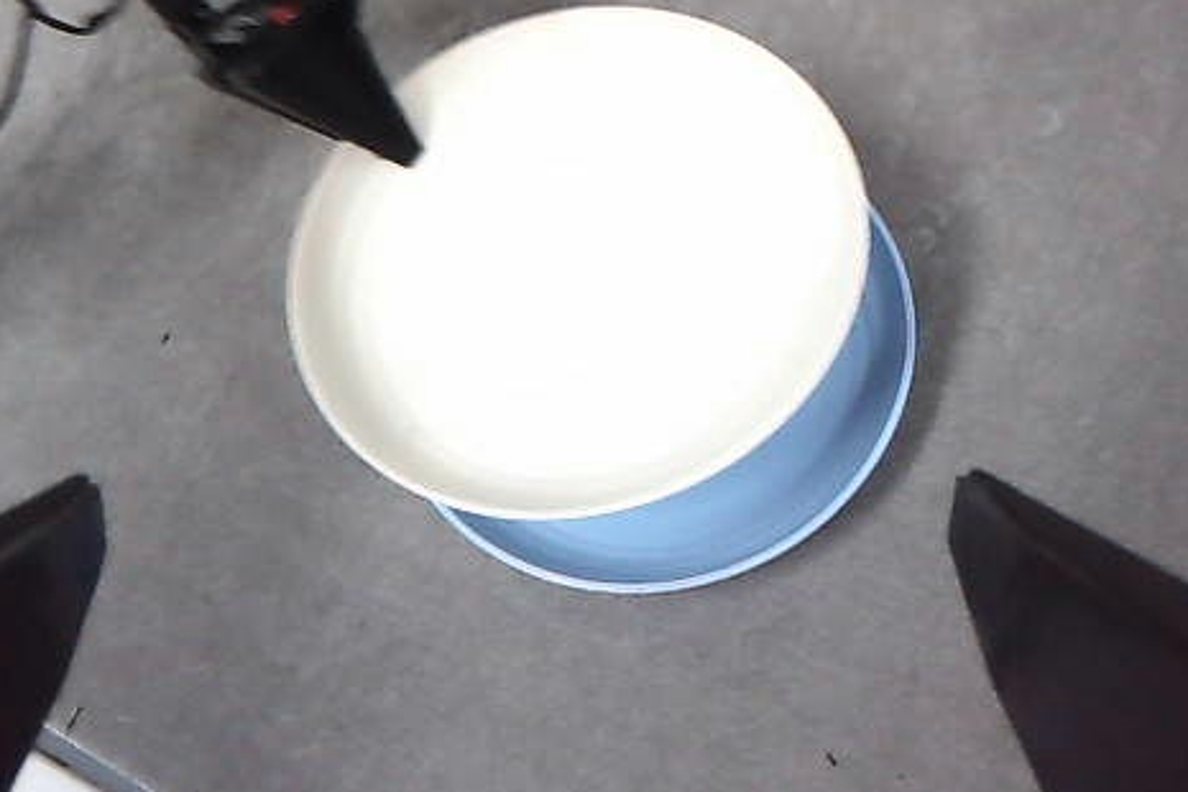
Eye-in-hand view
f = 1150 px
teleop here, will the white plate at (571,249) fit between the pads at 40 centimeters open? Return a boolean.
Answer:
True
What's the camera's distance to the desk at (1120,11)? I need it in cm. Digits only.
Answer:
47.5
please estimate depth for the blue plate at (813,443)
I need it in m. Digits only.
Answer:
0.409
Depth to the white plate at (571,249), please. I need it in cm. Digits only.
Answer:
41.9
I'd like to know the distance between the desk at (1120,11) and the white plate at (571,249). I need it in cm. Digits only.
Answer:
25.4
